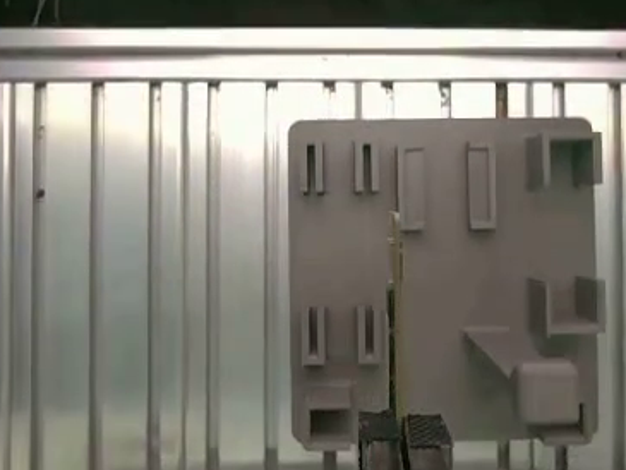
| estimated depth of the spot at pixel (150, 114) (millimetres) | 471 |
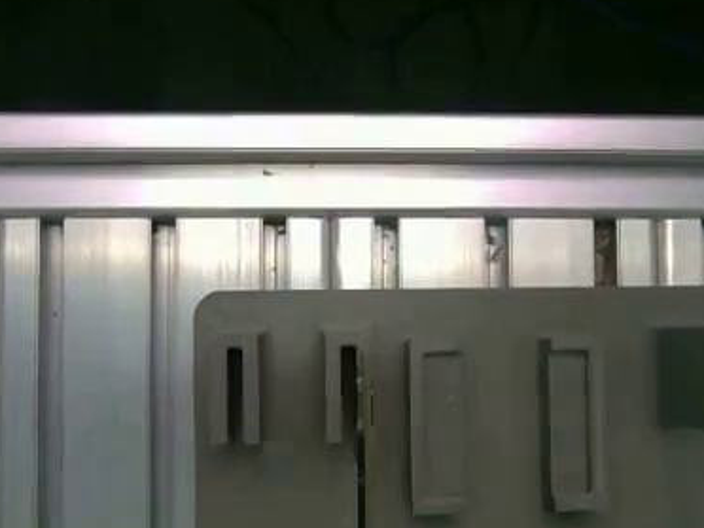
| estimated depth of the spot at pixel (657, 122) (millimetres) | 282 |
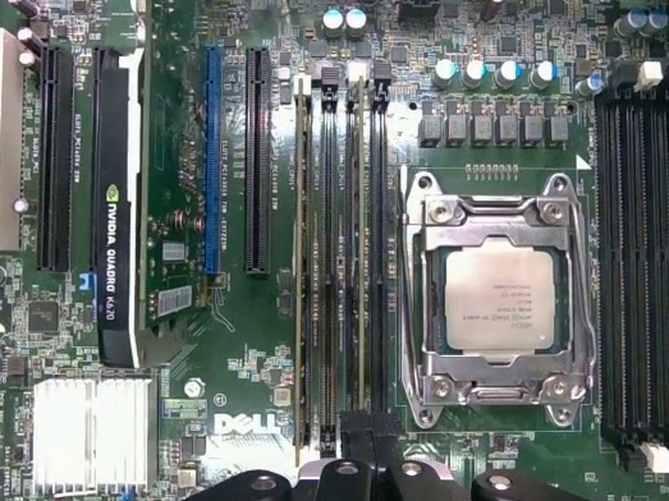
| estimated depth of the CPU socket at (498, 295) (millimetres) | 199 |
